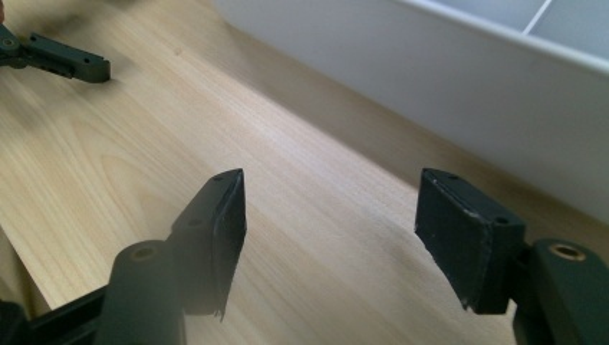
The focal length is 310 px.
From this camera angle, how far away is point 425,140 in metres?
0.149

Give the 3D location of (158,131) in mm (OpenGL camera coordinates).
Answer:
(-87, 24, -187)

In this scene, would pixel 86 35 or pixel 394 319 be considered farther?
pixel 86 35

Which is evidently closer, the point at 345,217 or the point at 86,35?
the point at 345,217

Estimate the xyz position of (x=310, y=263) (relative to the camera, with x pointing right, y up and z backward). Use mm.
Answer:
(3, -42, -142)

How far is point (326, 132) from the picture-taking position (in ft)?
0.532

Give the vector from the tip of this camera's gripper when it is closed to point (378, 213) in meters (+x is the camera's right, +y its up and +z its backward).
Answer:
(0.025, -0.012, -0.031)

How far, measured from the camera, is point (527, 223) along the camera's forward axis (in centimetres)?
12.8

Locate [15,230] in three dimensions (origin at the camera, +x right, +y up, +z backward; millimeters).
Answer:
(-171, -35, -184)

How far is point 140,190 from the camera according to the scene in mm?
175

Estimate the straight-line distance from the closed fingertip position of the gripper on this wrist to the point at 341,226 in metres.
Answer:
0.038

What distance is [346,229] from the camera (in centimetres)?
14.4

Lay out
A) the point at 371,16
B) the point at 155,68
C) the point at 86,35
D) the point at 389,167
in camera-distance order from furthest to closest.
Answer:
the point at 86,35 → the point at 155,68 → the point at 389,167 → the point at 371,16

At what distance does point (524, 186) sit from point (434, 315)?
6.7 cm

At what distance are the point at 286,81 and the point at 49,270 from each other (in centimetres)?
16.7

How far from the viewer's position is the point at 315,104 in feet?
0.556

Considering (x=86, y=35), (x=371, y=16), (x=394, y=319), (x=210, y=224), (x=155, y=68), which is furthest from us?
(x=86, y=35)

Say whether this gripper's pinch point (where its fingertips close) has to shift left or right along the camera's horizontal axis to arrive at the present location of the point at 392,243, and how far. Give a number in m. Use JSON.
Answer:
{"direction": "right", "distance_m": 0.030}

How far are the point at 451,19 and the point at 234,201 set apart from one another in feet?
0.247

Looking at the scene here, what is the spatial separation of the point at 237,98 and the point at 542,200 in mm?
158

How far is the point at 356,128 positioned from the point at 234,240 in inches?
3.77

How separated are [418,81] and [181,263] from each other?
10.0 centimetres

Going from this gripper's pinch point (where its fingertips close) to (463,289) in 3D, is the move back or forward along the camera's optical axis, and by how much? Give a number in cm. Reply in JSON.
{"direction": "back", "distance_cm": 3.6}

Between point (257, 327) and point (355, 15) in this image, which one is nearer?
point (355, 15)

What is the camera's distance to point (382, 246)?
138mm

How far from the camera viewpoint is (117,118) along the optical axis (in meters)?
0.198

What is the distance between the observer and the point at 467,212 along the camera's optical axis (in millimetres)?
73
